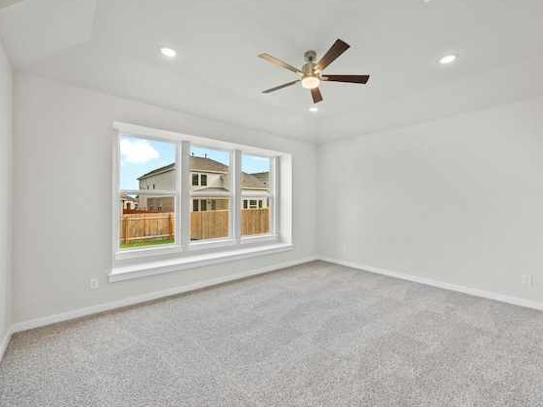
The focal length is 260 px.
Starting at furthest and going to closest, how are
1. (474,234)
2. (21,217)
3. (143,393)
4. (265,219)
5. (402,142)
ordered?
1. (265,219)
2. (402,142)
3. (474,234)
4. (21,217)
5. (143,393)

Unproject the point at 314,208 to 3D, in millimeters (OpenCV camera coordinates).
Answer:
(937, 103, 5412)

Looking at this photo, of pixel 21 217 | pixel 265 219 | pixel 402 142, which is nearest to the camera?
pixel 21 217

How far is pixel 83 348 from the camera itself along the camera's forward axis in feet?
7.51

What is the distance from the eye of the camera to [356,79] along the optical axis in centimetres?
241

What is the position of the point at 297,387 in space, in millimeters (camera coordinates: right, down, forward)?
(180, 1228, 1723)

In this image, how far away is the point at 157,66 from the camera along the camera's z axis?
296 cm

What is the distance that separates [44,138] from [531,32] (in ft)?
15.2

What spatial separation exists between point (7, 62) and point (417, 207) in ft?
16.2

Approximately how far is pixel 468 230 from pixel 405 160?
1.35 meters

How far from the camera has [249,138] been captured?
436cm

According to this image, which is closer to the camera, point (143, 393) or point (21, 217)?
point (143, 393)

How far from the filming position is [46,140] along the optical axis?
108 inches

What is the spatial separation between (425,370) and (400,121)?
3.40m

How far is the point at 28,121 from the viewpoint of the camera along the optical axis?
8.72 feet

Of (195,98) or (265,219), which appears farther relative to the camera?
(265,219)

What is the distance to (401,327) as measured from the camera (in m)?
2.48

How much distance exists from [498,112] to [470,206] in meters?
1.22

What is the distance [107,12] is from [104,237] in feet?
7.25

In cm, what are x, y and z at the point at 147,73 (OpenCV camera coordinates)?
(-137, -146, 300)

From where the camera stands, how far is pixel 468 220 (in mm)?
3367

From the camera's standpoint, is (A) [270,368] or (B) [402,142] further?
(B) [402,142]

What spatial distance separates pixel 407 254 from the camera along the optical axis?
4.01m
